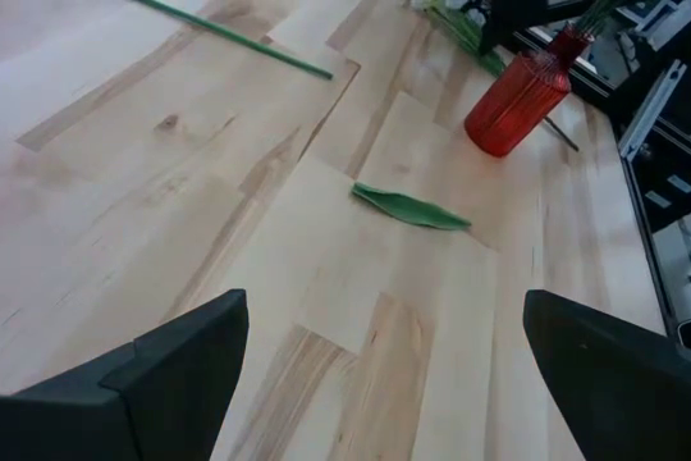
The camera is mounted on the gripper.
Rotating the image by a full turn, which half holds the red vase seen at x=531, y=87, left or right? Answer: right
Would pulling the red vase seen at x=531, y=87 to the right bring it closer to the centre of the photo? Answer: no
